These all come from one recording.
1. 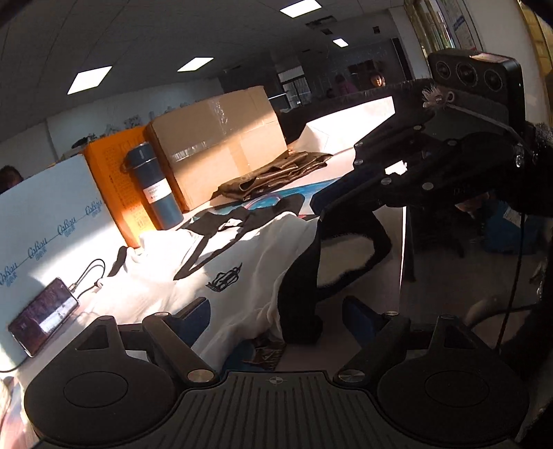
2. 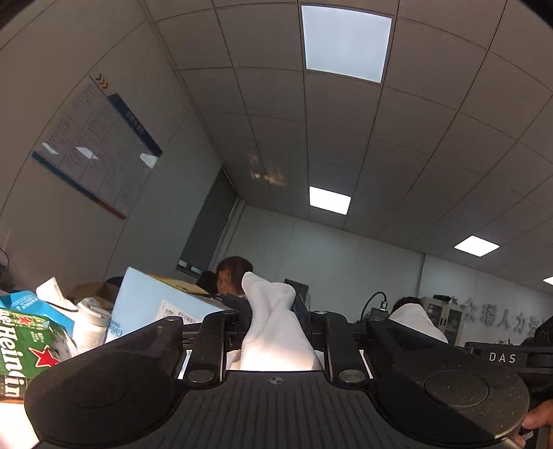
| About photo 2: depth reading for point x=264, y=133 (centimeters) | 252.6 |
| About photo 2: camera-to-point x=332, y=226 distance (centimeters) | 422.1 |
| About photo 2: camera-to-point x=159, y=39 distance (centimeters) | 153.5 |
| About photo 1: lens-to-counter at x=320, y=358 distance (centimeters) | 14.6 |
